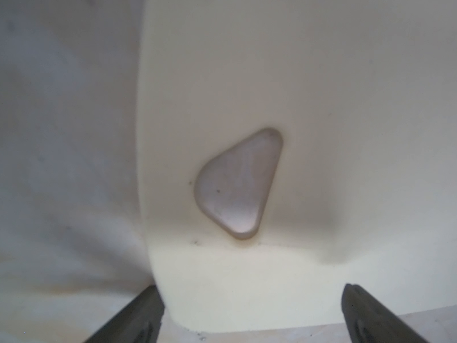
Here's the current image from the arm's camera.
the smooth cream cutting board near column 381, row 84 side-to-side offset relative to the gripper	right 4.5 cm
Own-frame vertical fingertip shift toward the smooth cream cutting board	up
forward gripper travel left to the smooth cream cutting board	0.8 cm
